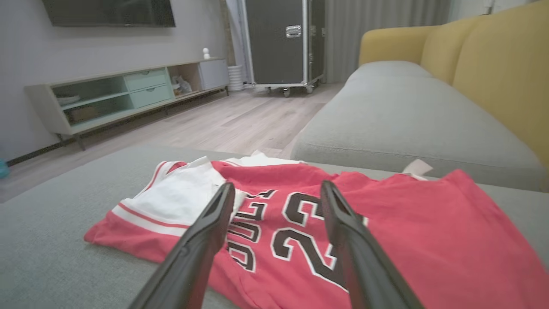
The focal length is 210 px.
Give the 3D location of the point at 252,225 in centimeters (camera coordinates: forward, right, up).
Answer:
(22.6, -2.4, -5.8)

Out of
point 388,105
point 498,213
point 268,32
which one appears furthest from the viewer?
point 268,32

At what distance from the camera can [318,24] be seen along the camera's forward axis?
2550 millimetres

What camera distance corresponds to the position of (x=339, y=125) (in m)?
0.581

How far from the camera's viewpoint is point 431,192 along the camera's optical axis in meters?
0.254

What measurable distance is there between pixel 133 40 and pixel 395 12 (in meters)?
3.104

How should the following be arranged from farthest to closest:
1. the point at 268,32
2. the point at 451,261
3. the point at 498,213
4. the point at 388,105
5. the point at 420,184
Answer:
1. the point at 268,32
2. the point at 388,105
3. the point at 420,184
4. the point at 498,213
5. the point at 451,261

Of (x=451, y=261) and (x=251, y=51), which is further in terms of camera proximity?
(x=251, y=51)

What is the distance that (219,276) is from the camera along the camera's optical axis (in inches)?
6.71

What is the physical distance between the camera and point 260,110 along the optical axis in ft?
7.049

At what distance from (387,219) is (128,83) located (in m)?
2.232

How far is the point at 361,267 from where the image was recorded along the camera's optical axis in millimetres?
66

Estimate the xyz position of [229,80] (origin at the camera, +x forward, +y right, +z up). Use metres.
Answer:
(2.943, -0.632, 1.270)

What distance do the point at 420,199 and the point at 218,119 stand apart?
1.951 meters

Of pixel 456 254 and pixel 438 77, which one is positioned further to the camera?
pixel 438 77

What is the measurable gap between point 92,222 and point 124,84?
1.993 meters

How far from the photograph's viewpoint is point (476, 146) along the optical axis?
43.5 centimetres

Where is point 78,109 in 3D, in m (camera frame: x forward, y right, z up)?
(1.627, -1.569, 0.499)

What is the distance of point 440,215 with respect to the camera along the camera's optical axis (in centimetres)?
22.2

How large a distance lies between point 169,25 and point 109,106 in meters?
1.175

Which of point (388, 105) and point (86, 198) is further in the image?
point (388, 105)

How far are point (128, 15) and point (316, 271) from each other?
2707 mm

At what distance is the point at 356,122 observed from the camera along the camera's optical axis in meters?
0.576
